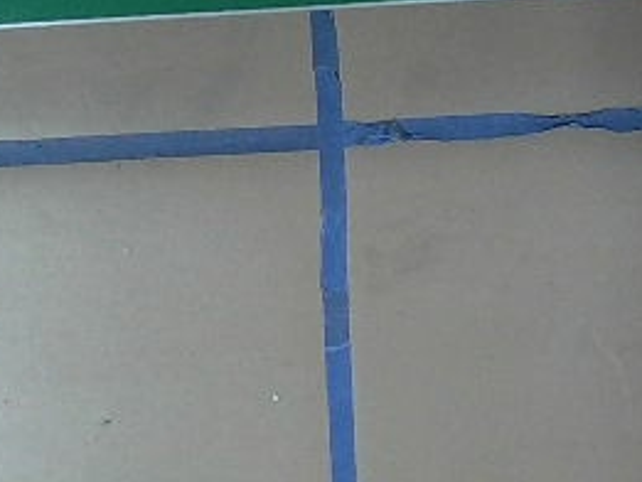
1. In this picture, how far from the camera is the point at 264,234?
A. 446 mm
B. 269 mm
A
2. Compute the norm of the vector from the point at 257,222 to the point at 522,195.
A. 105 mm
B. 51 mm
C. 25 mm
A
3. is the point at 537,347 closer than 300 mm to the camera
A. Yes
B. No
B
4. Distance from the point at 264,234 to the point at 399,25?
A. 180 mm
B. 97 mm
B
